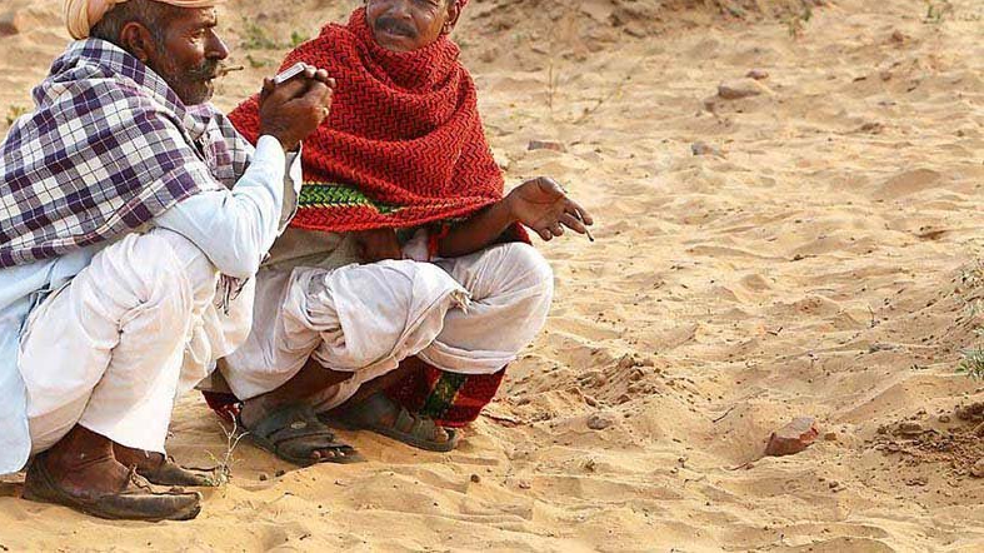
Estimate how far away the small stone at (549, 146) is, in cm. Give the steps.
Opposite edges: (527, 145), (565, 147)
Actual size ~ 14.8 cm
Apparent size = sqrt((565 - 527)**2 + (147 - 145)**2) = 38 px
Focal length ~ 3460 px
Depth = focal length * actual size / apparent size = 3460 * 14.8 / 38 = 1347.6 cm
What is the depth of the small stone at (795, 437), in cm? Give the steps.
Opposite edges: (764, 454), (818, 424)
Actual size ~ 12.9 cm
Apparent size = sqrt((818 - 764)**2 + (454 - 424)**2) = 62 px
Depth = focal length * actual size / apparent size = 3460 * 12.9 / 62 = 719.9 cm
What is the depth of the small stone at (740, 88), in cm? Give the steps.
Opposite edges: (715, 94), (763, 86)
Actual size ~ 19.9 cm
Apparent size = sqrt((763 - 715)**2 + (94 - 86)**2) = 49 px
Depth = focal length * actual size / apparent size = 3460 * 19.9 / 49 = 1405.2 cm
